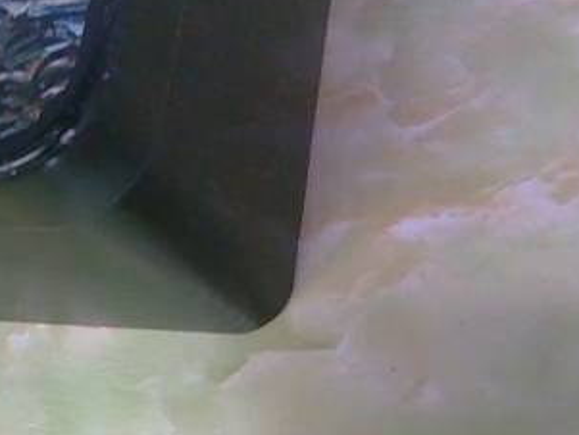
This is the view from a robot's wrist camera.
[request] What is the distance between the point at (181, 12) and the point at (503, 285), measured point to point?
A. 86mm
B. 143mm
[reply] A
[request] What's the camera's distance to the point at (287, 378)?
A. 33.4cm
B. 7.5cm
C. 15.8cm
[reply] C
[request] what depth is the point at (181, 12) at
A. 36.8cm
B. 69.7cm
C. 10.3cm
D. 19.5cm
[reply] C
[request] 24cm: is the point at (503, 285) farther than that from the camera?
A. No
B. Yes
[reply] A
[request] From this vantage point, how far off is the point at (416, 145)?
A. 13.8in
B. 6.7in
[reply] B
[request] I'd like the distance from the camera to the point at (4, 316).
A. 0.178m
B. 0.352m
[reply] A
